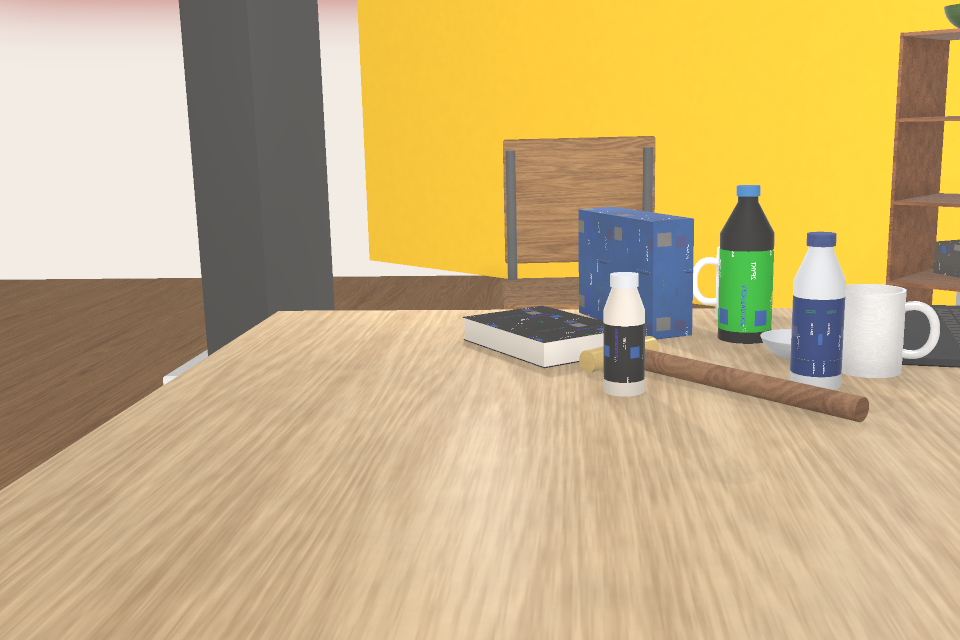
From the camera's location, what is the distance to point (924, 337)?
1.240 metres

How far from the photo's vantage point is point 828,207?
166.51 inches

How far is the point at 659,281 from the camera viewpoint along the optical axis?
1.304 meters

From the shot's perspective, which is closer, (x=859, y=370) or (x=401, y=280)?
(x=859, y=370)

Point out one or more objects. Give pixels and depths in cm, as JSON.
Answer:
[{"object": "hammer", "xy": [742, 382], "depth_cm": 103.8}, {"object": "mug", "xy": [880, 330], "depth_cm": 109.2}]

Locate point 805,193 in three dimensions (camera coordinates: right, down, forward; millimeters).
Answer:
(1417, -551, 4294)

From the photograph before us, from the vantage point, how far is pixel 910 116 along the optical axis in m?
2.655

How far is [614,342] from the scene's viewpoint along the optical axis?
41.31 inches

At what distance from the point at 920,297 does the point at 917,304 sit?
1933 mm

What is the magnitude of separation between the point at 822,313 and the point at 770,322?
25.0 centimetres

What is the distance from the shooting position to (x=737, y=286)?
127.2 cm

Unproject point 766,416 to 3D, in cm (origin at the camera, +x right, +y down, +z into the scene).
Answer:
(28.3, 9.5, 97.6)

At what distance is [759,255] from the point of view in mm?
1259

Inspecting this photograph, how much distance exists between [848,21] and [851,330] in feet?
11.041

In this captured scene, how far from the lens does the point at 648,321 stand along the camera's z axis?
4.335 feet

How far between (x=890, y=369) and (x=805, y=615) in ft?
1.935

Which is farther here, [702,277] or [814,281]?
[702,277]

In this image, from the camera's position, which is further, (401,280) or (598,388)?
(401,280)
